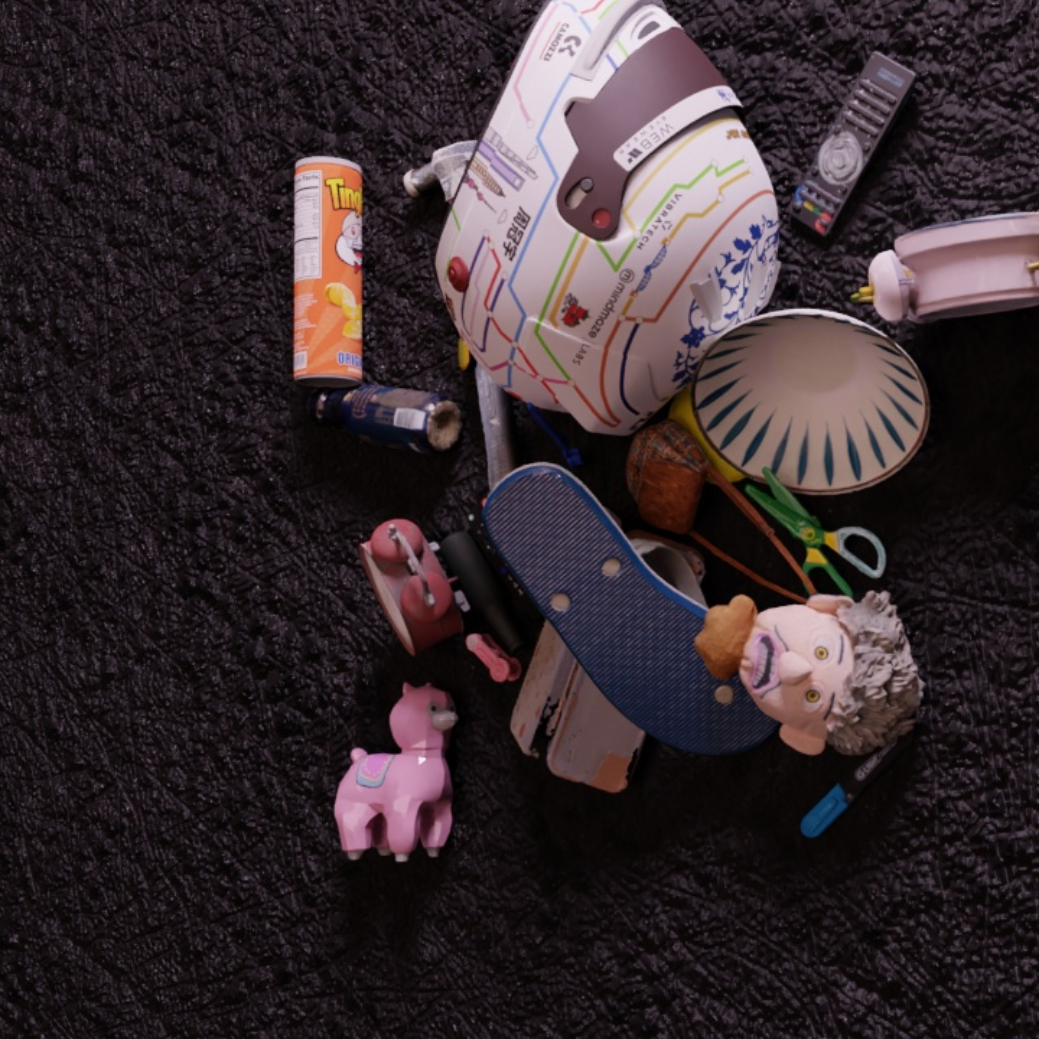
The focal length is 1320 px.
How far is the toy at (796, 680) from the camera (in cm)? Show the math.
Edge pixels: (705, 668), (917, 668)
Physical span: about 15.8 cm
Span in pixels = 917 - 705 = 212 px
Depth = focal length * physical span / span in pixels = 1320 * 15.8 / 212 = 98.4 cm
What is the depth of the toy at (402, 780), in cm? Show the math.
Edge pixels: (403, 683), (403, 862)
Physical span: about 16.3 cm
Span in pixels = 862 - 683 = 179 px
Depth = focal length * physical span / span in pixels = 1320 * 16.3 / 179 = 120.2 cm
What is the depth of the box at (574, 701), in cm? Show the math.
Edge pixels: (652, 537), (556, 777)
Physical span: about 21.9 cm
Span in pixels = sqrt((652 - 556)^2 + (777 - 537)^2) = 258 px
Depth = focal length * physical span / span in pixels = 1320 * 21.9 / 258 = 112.0 cm
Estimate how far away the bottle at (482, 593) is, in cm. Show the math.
Edge pixels: (450, 533), (517, 655)
Physical span: about 12.5 cm
Span in pixels = sqrt((517 - 450)^2 + (655 - 533)^2) = 139 px
Depth = focal length * physical span / span in pixels = 1320 * 12.5 / 139 = 118.7 cm
